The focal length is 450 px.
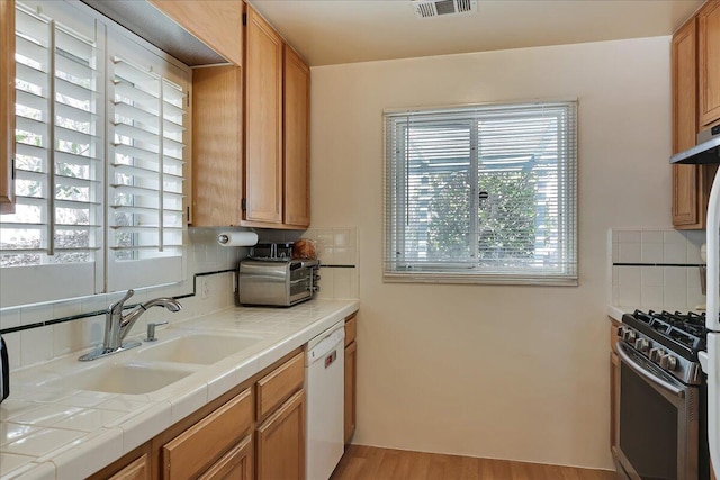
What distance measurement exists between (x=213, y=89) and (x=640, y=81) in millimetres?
2284

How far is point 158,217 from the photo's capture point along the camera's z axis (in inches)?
74.0

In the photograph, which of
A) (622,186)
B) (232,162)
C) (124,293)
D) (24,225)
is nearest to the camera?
(24,225)

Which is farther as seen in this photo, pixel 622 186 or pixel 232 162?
pixel 622 186

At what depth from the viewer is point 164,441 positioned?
1082mm

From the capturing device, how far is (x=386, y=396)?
2.81 metres

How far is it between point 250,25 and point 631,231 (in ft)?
7.45

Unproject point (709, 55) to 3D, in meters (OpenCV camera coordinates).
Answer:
(1.64, -0.87, 2.12)

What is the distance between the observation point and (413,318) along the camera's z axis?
2.78 metres

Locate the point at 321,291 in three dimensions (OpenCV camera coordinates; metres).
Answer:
(-0.25, 0.33, 2.91)

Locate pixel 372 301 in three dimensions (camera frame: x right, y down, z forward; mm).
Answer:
(81, 388, 2838)

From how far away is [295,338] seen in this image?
1.81 metres

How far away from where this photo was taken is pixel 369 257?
9.34ft

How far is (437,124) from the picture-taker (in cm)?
277

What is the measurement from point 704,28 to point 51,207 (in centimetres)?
284

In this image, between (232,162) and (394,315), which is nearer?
(232,162)

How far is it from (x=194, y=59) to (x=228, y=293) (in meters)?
1.23

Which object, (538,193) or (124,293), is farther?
(538,193)

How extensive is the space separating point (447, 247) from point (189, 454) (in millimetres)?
1918

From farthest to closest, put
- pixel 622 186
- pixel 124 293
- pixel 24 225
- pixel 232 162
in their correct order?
pixel 622 186, pixel 232 162, pixel 124 293, pixel 24 225

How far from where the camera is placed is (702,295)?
244 cm

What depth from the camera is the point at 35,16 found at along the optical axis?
51.7 inches

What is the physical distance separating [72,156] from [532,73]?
2371 mm
